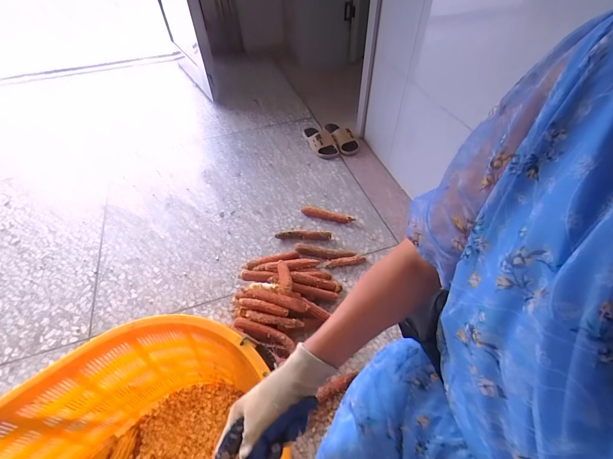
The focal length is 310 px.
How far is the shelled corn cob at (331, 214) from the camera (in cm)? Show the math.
Opposite edges: (301, 209), (354, 221)
Physical span parallel to the image plane ≈ 21.7 cm
Apparent span = √((354 - 301)² + (221 - 209)²) = 54 px
Distance from the camera = focal length · physical span / apparent span = 310 · 21.7 / 54 = 124.6 cm
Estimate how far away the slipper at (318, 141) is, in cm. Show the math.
Opposite edges: (312, 127), (330, 159)
Physical span parallel to the image plane ≈ 18.2 cm
Apparent span = √((330 - 312)² + (159 - 127)²) = 37 px
Distance from the camera = focal length · physical span / apparent span = 310 · 18.2 / 37 = 152.5 cm
